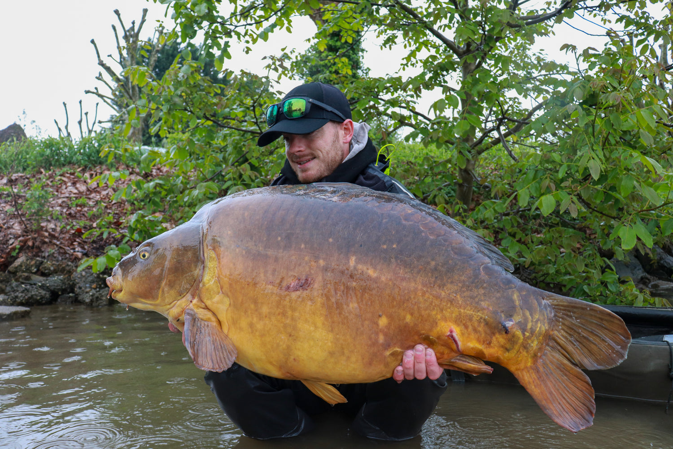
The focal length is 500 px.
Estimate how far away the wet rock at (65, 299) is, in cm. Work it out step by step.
Edge pixels: (57, 299), (76, 298)
Actual size ≈ 22.8 cm
Apparent size = √((76 - 57)² + (299 - 298)²) = 19 px
Distance from the camera = focal length × actual size / apparent size = 500 × 22.8 / 19 = 600.0 cm
